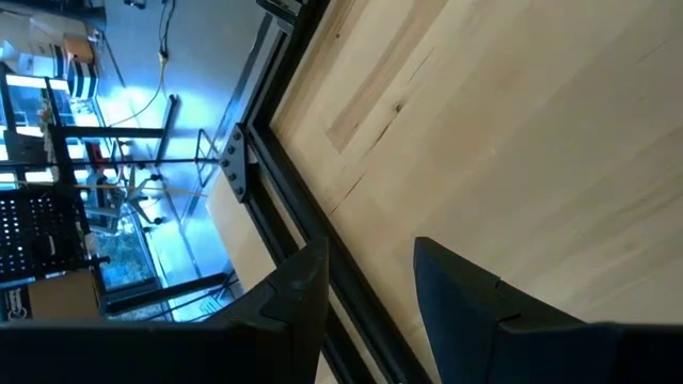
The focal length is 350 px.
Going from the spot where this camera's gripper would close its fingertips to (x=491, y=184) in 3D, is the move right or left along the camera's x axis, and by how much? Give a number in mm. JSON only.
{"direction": "right", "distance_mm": 78}

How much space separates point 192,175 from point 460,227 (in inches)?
107.75

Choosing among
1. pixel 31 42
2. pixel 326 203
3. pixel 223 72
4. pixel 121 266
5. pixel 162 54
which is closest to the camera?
pixel 326 203

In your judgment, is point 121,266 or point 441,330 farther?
point 121,266

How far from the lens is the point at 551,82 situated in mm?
178

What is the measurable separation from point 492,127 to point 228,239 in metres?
0.348

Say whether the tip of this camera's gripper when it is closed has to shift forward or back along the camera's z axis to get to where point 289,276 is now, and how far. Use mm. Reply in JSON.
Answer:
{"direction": "back", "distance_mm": 34}

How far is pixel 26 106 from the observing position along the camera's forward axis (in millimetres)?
2922

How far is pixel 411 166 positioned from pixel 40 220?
200.9 centimetres

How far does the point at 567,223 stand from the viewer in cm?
17.9

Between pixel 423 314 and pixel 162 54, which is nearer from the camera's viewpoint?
pixel 423 314

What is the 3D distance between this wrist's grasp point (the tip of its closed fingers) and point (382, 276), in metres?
0.169

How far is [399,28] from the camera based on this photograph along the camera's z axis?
0.779 ft

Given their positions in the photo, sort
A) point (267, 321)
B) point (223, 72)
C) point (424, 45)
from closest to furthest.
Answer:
point (267, 321), point (424, 45), point (223, 72)

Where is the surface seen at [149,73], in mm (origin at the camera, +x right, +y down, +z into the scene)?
(-1745, -1098, 3085)

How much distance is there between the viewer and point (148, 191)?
3320 millimetres

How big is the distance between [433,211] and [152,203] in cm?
365.3

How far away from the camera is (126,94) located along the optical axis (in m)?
3.604

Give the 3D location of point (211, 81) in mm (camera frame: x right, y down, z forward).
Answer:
(-879, -756, 2292)

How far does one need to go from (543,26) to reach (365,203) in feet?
0.529

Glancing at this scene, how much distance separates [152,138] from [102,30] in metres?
2.249

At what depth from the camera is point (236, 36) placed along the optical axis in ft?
6.671

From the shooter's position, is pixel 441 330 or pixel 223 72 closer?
pixel 441 330

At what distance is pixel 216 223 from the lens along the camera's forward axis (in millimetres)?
464

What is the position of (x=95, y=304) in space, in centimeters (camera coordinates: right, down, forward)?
(-115.0, 50.8, 158.4)

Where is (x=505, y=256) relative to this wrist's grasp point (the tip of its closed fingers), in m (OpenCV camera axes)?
(0.085, 0.017, 0.094)

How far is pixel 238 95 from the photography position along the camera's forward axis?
6.838 ft
